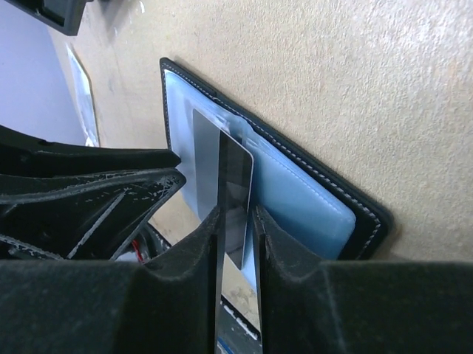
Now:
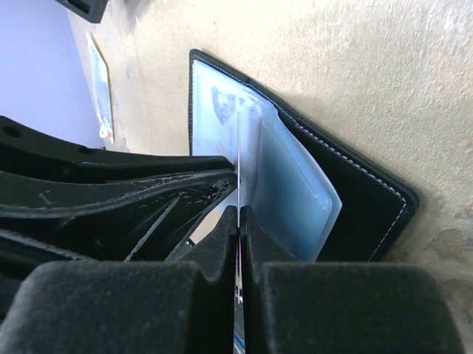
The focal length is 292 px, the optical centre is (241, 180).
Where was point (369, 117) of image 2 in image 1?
[370, 139]
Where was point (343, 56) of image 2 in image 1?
[338, 71]
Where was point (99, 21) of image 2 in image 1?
[76, 33]
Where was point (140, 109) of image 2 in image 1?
[124, 123]
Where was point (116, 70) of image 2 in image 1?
[98, 82]
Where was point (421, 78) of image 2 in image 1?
[429, 97]
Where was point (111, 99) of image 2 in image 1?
[95, 111]
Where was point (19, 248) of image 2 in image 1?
out of view
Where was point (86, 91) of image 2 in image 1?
[70, 102]
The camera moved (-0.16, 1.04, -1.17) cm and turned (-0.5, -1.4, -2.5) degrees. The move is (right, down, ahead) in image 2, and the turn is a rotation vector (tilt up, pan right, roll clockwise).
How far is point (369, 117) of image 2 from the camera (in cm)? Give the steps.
Same point in image 1: (370, 139)
Lens distortion: small
With the camera's turn undone = (370, 139) rotated by (0.5, 1.4, 2.5) degrees = (381, 142)
Shift in y = 142 - 117 = 25 px
Pixels from centre = 142 - 180 = -38 px
Depth = (focal length × move down - pixels from centre × move ahead) / shift = (292 × 1.04 - (-38) × (-1.17)) / 25 = (303.68 - 44.46) / 25 = 259.22 / 25 = 10.4 cm
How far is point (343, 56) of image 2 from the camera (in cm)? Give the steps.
Same point in image 1: (338, 71)
Lens distortion: small
With the camera's turn undone = (338, 71) rotated by (0.5, 1.4, 2.5) degrees = (351, 72)
Shift in y = 72 - 56 = 16 px
Pixels from centre = 72 - 180 = -108 px
Depth = (focal length × move down - pixels from centre × move ahead) / shift = (292 × 1.04 - (-108) × (-1.17)) / 16 = (303.68 - 126.36) / 16 = 177.32 / 16 = 11.1 cm
